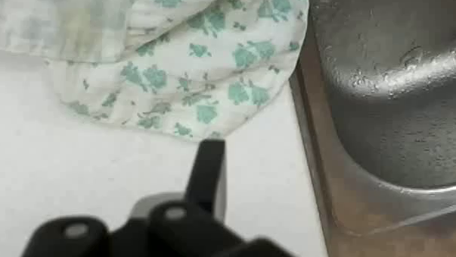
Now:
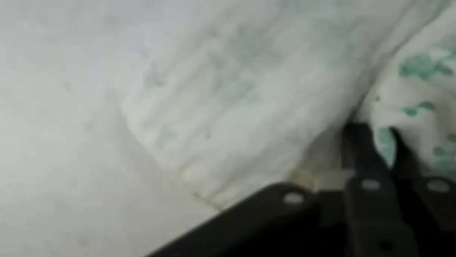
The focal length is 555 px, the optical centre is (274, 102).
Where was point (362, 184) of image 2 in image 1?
on the gripper
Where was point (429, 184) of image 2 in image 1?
on the gripper
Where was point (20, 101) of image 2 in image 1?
out of view
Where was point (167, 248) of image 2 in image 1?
on the gripper
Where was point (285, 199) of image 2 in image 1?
on the gripper
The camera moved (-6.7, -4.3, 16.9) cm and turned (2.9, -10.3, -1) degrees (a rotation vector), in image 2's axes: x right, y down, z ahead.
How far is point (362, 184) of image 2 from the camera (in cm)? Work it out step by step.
Match in image 1: it moves with the camera, so can't triangulate
Depth ≈ 12.8 cm
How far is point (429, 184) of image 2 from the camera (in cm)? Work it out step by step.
Match in image 1: it moves with the camera, so can't triangulate
Depth ≈ 12.8 cm
